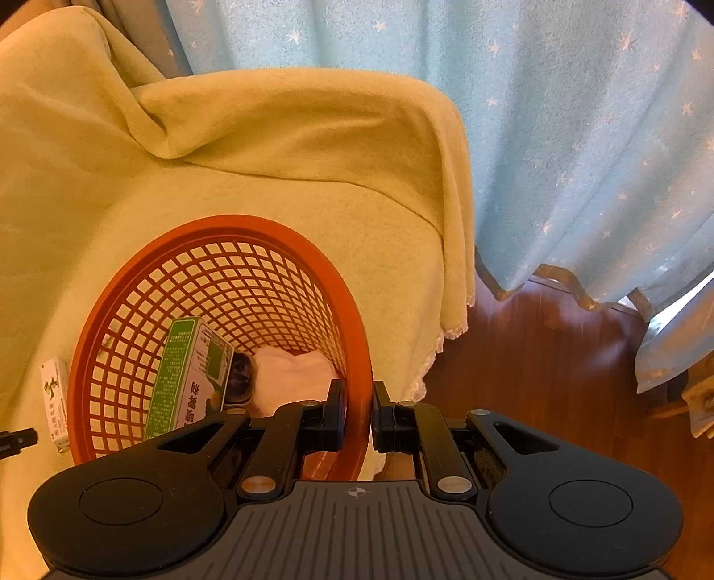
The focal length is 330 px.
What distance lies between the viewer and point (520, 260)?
0.62 meters

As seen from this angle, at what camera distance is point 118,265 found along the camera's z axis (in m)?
0.42

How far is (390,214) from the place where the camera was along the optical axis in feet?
1.45

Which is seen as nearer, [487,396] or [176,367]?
[176,367]

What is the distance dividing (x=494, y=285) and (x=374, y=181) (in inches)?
17.03

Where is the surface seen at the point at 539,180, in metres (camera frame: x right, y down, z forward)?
(0.305, -0.217, 0.465)

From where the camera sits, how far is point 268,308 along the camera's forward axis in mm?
240

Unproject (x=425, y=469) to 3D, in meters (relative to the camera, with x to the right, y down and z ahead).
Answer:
(0.015, 0.034, 0.065)

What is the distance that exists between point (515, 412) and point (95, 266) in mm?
913

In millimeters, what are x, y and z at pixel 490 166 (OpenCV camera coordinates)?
(249, -270, 544)

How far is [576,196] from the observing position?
441 mm

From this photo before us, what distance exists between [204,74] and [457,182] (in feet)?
1.37

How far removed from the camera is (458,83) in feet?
1.44

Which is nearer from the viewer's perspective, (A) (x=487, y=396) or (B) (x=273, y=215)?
(B) (x=273, y=215)

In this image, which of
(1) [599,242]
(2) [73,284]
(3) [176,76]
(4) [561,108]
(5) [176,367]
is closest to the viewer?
(5) [176,367]

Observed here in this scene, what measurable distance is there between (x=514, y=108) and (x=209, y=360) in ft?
1.80

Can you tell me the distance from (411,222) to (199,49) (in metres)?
0.51

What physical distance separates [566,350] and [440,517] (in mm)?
895

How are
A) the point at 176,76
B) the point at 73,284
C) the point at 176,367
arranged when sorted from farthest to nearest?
1. the point at 176,76
2. the point at 73,284
3. the point at 176,367

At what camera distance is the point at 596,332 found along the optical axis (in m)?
0.77

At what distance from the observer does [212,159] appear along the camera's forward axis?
1.633ft

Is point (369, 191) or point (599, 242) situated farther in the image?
point (599, 242)

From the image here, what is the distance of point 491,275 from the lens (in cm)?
73.2
